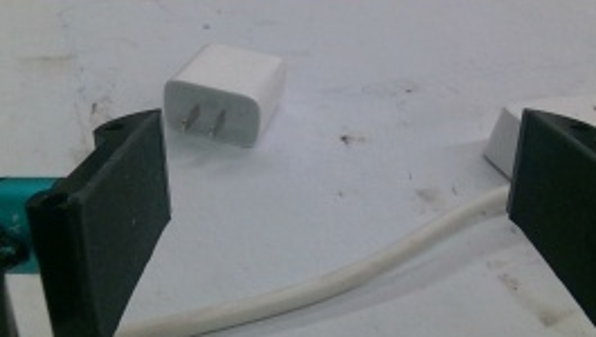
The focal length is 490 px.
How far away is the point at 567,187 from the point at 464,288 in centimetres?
10.1

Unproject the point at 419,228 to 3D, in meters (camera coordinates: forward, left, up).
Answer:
(0.194, -0.048, -0.023)

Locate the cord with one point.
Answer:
(315, 293)

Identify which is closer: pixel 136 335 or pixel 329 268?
pixel 136 335

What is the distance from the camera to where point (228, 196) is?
20.5 centimetres

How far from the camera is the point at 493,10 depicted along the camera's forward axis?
463mm

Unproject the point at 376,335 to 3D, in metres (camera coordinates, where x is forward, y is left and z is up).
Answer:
(0.162, -0.025, -0.054)

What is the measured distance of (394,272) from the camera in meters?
0.184

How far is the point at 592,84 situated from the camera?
34.6cm

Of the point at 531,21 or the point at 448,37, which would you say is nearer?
the point at 448,37

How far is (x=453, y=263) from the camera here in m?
0.191

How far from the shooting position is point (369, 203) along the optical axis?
214mm

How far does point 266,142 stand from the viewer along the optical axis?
240mm

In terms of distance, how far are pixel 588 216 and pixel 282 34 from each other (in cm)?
29.2

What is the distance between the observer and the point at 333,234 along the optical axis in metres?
0.195

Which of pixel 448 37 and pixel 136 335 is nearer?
pixel 136 335

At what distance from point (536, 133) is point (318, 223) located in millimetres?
112

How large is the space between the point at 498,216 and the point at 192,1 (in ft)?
0.939
